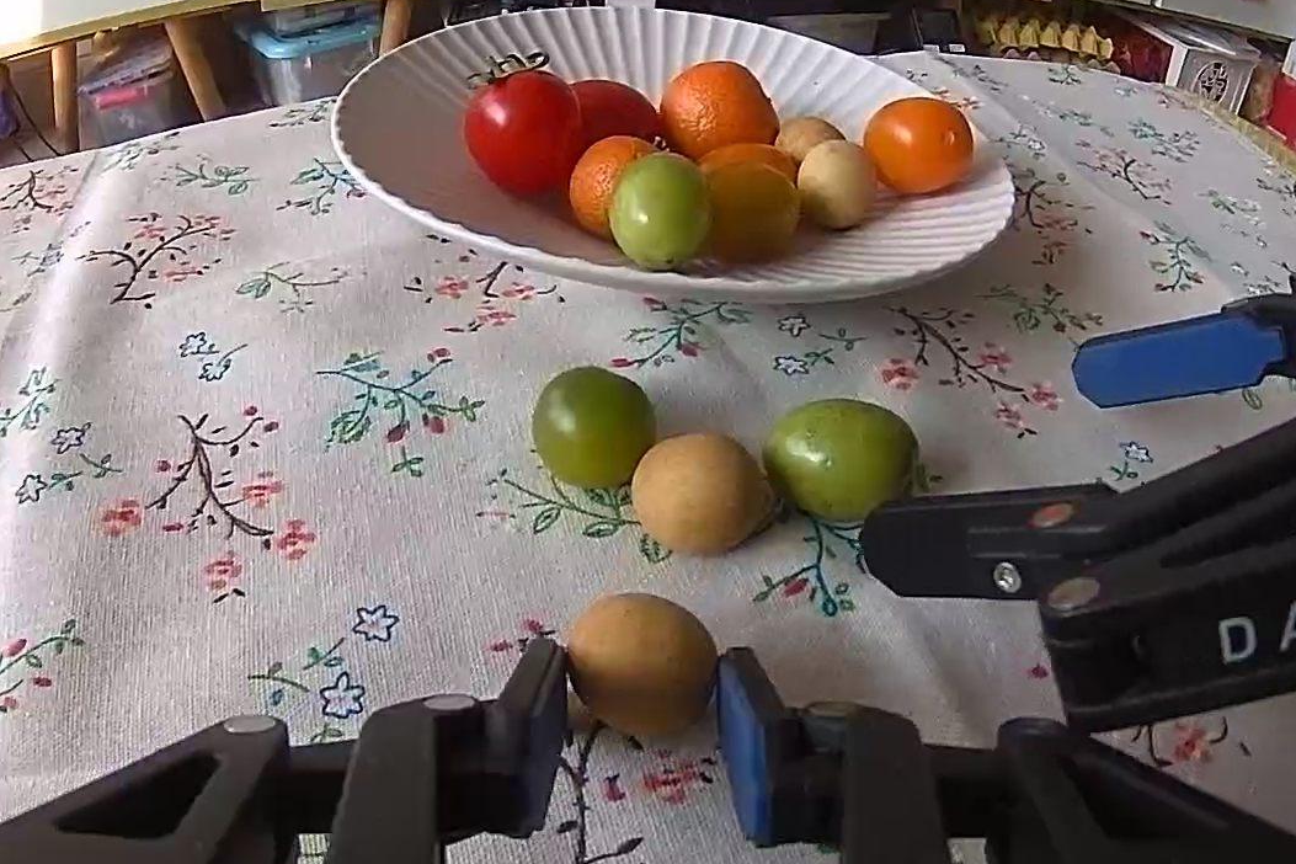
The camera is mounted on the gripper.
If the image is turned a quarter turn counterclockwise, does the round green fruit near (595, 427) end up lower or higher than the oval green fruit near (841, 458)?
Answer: lower
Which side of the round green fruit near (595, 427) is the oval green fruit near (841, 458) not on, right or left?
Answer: left
